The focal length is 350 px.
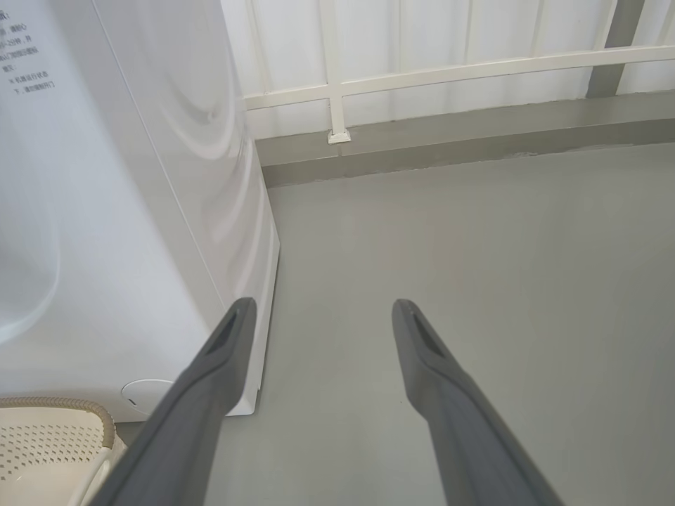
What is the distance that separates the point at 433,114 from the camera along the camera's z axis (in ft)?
4.17

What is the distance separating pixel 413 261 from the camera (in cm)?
76.8

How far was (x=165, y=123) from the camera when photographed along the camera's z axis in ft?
1.06

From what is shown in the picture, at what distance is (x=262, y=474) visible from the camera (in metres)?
0.43

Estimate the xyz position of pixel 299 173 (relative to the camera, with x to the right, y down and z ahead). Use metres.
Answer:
(-0.126, -0.250, 1.103)

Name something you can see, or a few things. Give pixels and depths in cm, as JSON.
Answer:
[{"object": "washing machine", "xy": [145, 210], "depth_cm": 27.6}]

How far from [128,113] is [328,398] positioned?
0.44m

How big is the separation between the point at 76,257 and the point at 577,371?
660 millimetres

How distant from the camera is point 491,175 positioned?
104.6 cm

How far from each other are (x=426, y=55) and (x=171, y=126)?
3.380ft

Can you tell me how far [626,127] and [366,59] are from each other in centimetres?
80.1

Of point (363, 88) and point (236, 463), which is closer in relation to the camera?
point (236, 463)

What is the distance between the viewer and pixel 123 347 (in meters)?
0.37

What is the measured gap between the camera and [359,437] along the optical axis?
46.5 cm

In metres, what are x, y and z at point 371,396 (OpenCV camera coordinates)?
(0.049, 0.218, 0.516)

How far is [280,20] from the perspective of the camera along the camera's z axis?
1.05 m

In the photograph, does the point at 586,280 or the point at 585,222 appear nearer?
the point at 586,280

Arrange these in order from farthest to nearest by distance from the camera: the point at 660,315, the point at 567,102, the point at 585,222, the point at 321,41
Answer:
the point at 567,102, the point at 321,41, the point at 585,222, the point at 660,315
